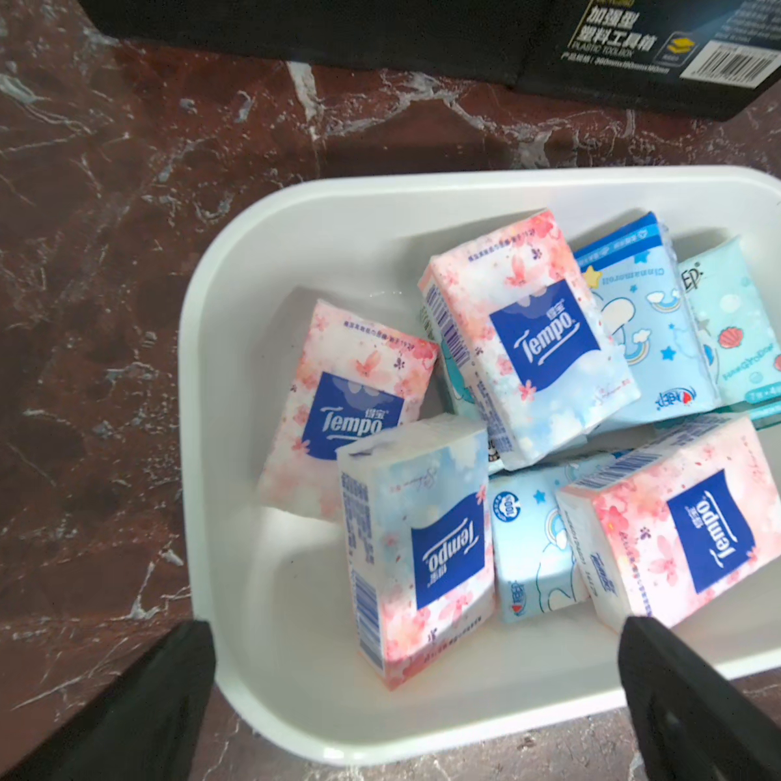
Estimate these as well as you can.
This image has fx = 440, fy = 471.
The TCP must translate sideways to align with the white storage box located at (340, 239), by 2.8cm left.
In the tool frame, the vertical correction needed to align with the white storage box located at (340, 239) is 6.0cm up.
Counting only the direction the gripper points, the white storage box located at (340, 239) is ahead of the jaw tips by 10.8cm.
